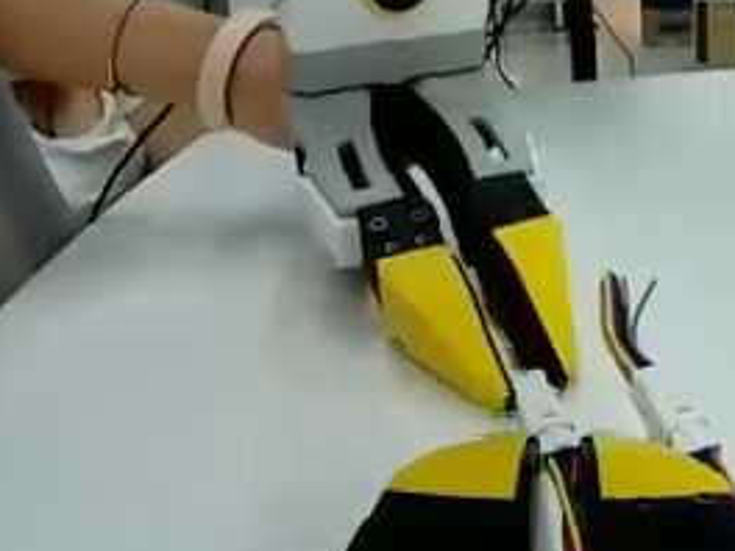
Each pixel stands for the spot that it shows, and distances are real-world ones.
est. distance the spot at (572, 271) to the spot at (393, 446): 10.8 cm.
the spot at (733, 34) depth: 376.9 cm.
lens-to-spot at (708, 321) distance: 16.7 cm.
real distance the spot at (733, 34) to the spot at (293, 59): 496.3 cm.
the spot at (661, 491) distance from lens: 8.4 cm.
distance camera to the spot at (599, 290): 20.0 cm.
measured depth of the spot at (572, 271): 21.7 cm.
